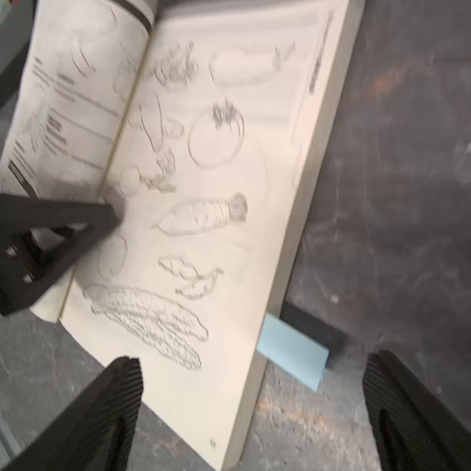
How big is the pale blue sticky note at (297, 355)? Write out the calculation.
Physical span ≈ 3.6 cm
Opposite edges: (260, 332), (323, 372)
Apparent span = sqrt((323 - 260)^2 + (372 - 332)^2) = 75 px
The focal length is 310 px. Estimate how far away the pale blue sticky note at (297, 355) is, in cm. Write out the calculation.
Depth = focal length * physical span / apparent span = 310 * 3.6 / 75 = 14.9 cm
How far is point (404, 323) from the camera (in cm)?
14.4
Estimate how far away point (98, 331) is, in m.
0.231
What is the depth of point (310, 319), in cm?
16.7
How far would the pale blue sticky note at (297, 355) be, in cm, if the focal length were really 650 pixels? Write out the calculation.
Depth = focal length * physical span / apparent span = 650 * 3.6 / 75 = 31.2 cm
